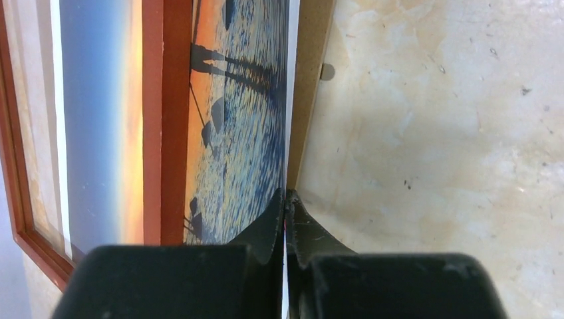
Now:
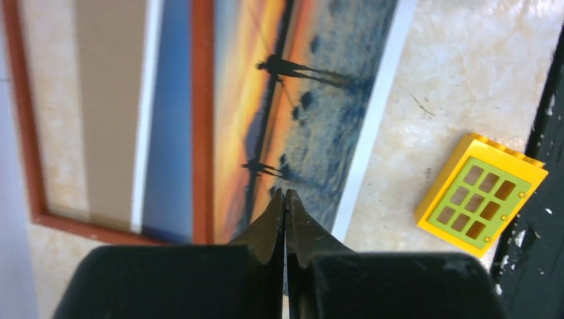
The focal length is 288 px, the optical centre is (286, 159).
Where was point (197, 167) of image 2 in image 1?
hidden
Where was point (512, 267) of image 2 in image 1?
out of view
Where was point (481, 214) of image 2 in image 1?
out of view
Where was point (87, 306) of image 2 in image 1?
on the gripper
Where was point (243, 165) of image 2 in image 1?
hidden
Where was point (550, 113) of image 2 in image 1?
out of view
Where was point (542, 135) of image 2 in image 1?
out of view
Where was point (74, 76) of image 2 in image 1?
[41, 74]
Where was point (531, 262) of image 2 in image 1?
out of view
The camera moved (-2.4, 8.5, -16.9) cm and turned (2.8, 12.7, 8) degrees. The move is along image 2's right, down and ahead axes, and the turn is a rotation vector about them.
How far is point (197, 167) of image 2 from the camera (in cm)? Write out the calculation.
Match in image 1: hidden, so can't triangulate
Depth ≈ 34.9 cm
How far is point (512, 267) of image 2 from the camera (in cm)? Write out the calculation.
Match in image 1: out of view, so can't triangulate
Depth ≈ 28.9 cm
